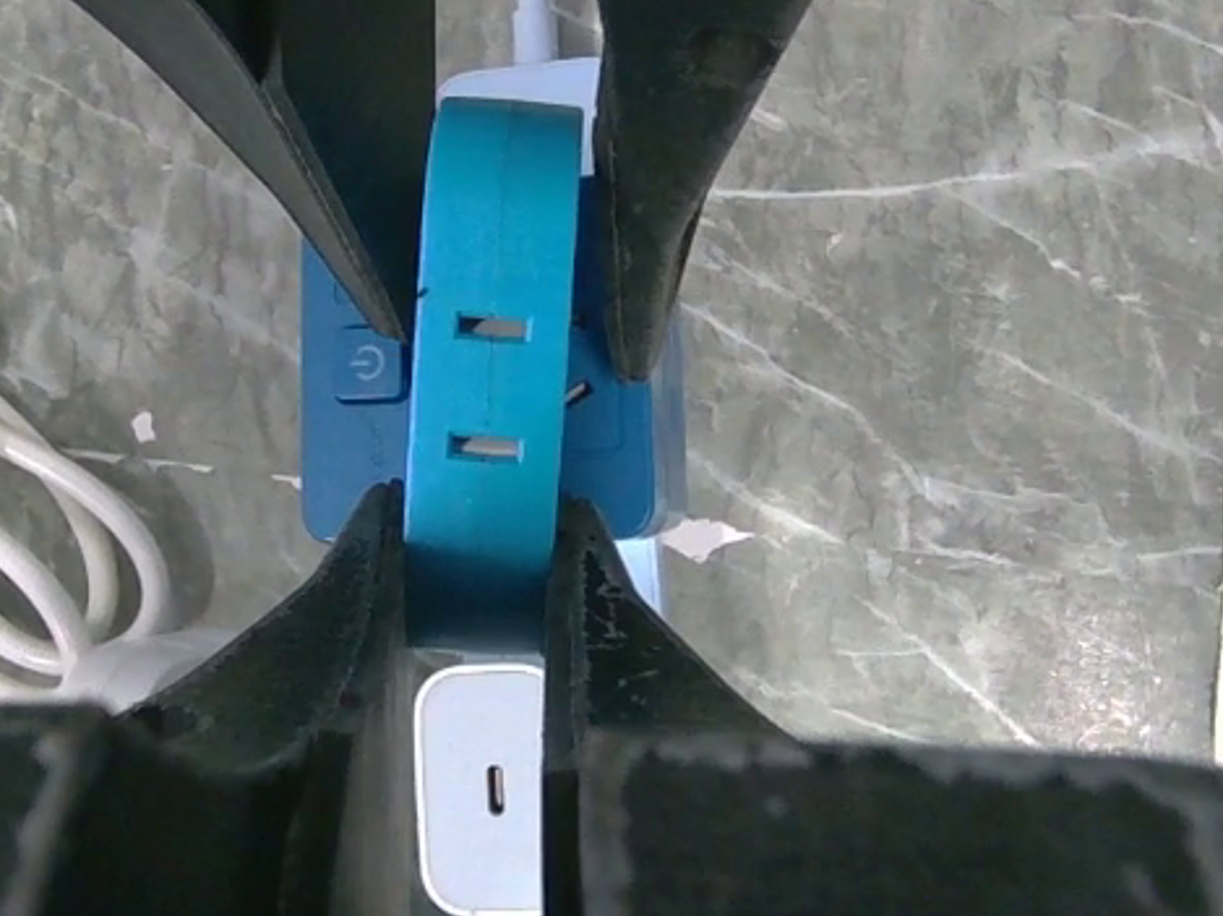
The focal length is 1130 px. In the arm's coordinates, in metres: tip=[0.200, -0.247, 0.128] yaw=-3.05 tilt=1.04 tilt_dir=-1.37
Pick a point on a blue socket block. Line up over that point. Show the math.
Blue socket block: at (619, 426)
Where the gripper would land: (612, 527)
Error right in the picture ≈ 0.016 m
Error up in the picture ≈ 0.012 m
Picture right, in the arm's axes = (cos(yaw), sin(yaw)) = (cos(-3.05), sin(-3.05)) = (-0.996, -0.091)
Picture up, in the arm's axes = (-sin(yaw), cos(yaw)) = (0.091, -0.996)
Move = error right * picture right + error up * picture up = 0.016 * (-0.996, -0.091) + 0.012 * (0.091, -0.996) = (-0.015, -0.013) m
Target = tip + move = (0.200, -0.247) + (-0.015, -0.013) = (0.185, -0.260) m
Distance to move = sqrt((-0.015)^2 + (-0.013)^2) = 0.01985 m
Lined up already (within 0.02 m)? 0.01985 < 0.02, so yes
